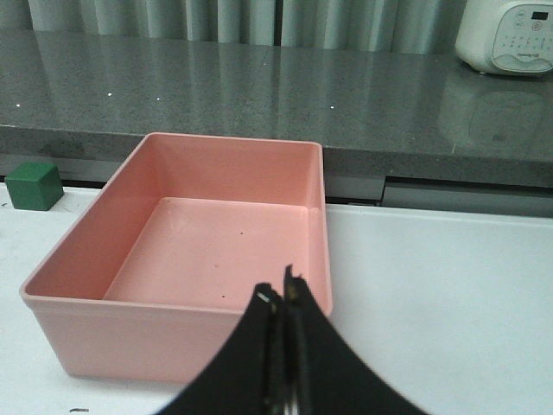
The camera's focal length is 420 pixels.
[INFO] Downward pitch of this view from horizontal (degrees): 33
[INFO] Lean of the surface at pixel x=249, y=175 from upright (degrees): 0
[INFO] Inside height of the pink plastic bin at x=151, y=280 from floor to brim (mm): 98
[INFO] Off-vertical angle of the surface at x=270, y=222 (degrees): 89
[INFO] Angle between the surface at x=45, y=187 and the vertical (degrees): 1
